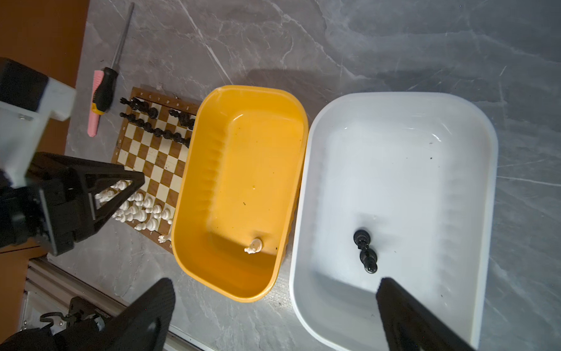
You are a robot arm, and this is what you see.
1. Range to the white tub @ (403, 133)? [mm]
259 mm.
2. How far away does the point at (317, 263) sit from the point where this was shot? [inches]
11.3 in.
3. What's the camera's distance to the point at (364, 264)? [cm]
25.1 cm.
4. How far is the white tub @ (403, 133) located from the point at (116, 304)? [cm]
58.1 cm.
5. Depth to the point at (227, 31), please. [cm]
36.3 cm.
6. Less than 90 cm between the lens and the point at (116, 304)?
Yep.
